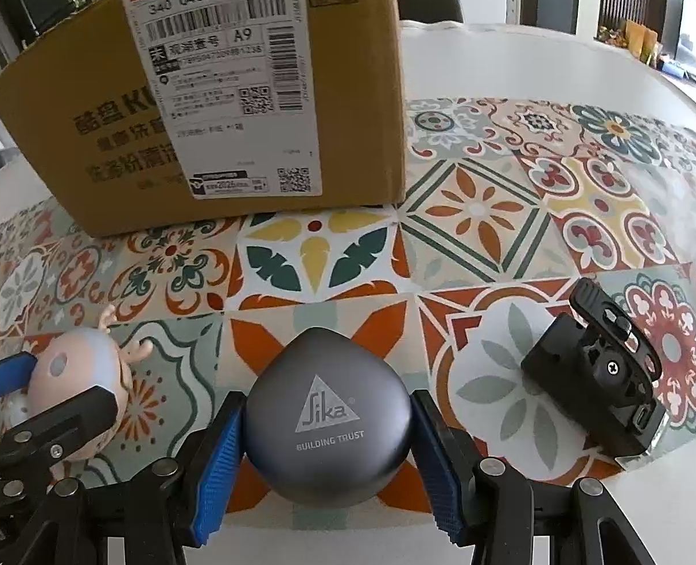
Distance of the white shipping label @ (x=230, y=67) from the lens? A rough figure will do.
Its depth is about 12 centimetres.
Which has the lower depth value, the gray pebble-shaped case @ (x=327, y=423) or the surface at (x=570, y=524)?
The surface at (x=570, y=524) is closer to the camera.
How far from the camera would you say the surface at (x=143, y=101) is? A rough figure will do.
Looks like 13 centimetres.
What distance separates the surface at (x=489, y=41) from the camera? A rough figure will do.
About 37 centimetres from the camera.
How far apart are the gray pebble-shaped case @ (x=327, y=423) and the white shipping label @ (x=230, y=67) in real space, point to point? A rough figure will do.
Around 14 centimetres, point to point.
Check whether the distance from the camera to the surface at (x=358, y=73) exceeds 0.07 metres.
yes
